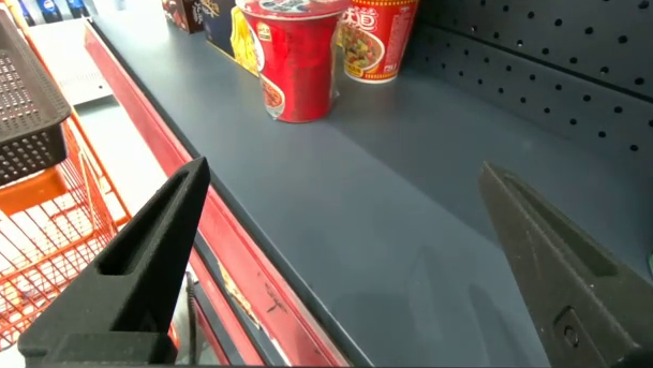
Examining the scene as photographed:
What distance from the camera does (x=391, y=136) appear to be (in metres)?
0.33

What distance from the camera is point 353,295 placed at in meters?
0.22

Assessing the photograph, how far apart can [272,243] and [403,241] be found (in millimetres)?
91

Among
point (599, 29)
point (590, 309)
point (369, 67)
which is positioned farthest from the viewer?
point (369, 67)

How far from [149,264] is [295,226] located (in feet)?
0.58

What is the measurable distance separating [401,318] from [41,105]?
1.731ft

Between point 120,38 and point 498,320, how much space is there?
551 millimetres

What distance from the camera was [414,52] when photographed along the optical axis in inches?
17.26

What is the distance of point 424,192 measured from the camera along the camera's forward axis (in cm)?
27.9

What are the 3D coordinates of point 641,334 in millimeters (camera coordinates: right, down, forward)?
(58, 27, 65)

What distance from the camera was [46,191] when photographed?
1.613 ft

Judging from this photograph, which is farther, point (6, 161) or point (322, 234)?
point (6, 161)

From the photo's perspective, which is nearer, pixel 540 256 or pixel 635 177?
pixel 540 256

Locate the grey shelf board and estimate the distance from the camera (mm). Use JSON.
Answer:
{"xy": [410, 212], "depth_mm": 263}

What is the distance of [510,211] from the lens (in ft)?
0.34

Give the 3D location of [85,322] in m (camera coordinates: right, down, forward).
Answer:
(-0.045, 0.026, 0.064)

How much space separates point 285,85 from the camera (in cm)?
31.7

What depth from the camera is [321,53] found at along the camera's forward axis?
1.003 ft
